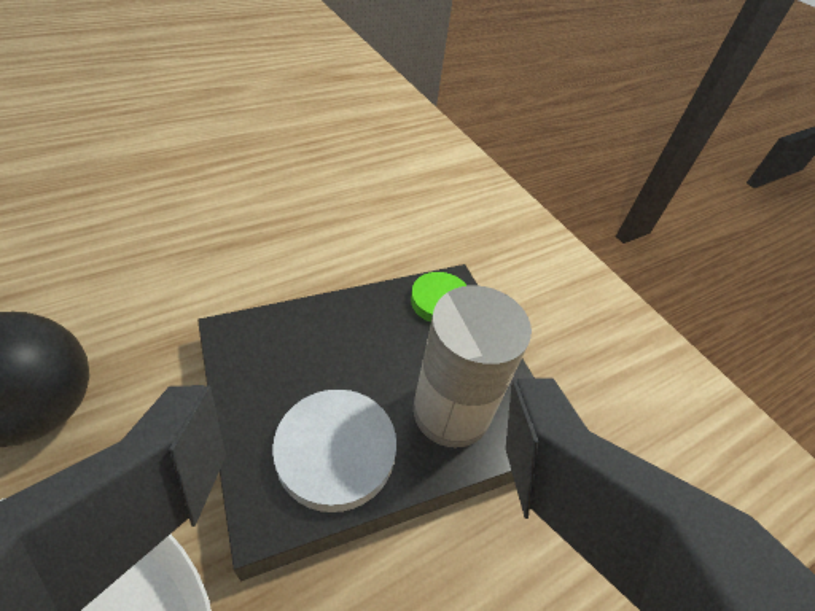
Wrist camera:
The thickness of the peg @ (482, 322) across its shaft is 3.7cm.
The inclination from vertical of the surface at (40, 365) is 39°.
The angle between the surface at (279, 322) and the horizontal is 0°.
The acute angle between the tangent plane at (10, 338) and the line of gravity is 67°.
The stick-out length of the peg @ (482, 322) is 6.7cm.
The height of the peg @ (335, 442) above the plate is 0.9cm.
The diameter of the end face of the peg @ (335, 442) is 5.1cm.
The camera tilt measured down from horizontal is 49°.
